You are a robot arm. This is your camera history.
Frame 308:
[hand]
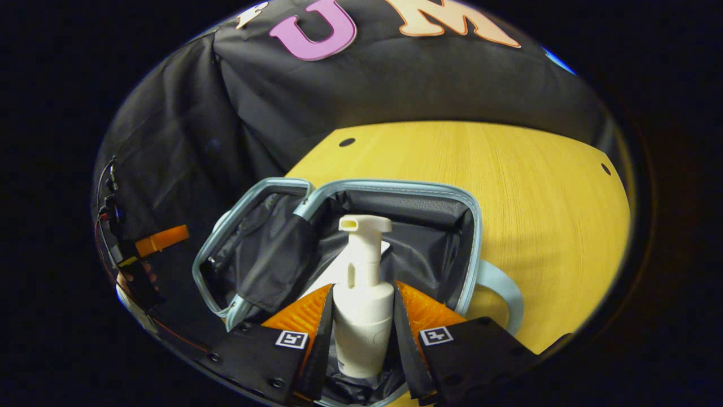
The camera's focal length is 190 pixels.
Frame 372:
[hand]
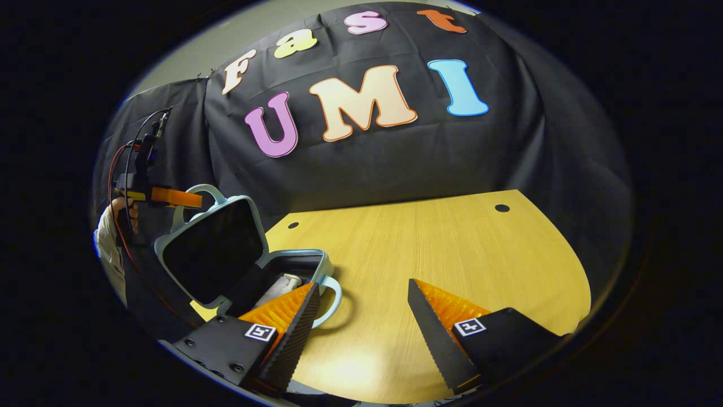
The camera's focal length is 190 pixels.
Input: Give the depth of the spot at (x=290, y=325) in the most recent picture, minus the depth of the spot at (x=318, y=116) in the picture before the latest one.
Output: -541mm
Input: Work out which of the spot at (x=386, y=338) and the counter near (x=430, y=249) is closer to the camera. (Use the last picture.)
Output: The spot at (x=386, y=338)
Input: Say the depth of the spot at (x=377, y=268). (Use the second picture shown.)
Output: 458mm
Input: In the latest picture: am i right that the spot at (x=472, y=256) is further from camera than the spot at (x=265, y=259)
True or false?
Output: False
